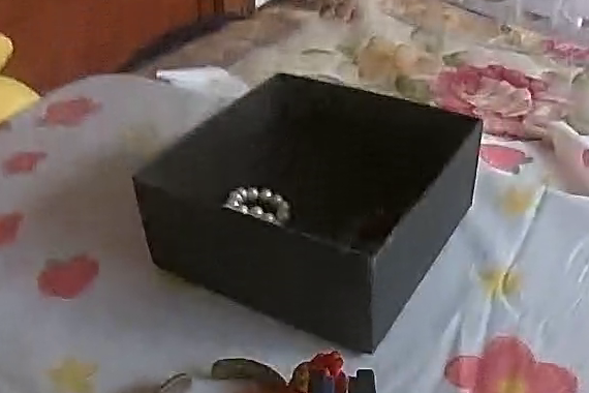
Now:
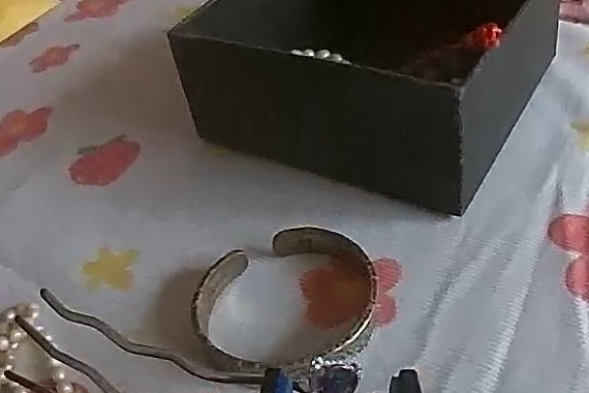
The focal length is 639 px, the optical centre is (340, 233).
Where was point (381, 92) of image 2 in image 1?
[309, 252]
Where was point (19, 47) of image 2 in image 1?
out of view
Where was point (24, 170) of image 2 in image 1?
out of view
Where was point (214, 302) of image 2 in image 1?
out of view
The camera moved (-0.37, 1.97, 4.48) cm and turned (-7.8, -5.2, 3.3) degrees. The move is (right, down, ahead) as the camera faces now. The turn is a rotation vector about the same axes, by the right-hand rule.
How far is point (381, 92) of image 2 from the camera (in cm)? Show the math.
Match in image 1: (309, 252)
Lens distortion: small
Corrected for the turn = (309, 252) rotated by (7.8, 5.2, -3.3) degrees = (366, 165)
Disparity in y = 165 - 92 = 73 px
Pixels from centre = 165 - 233 = -68 px
Depth = (focal length · move down - pixels from centre · move ahead) / disparity = (639 · 1.97 - (-68) · 4.48) / 73 = (1258.83 - (-304.64)) / 73 = 1563.47 / 73 = 21.4 cm
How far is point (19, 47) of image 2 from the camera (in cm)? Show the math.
Match in image 1: out of view, so can't triangulate
Depth ≈ 39.9 cm
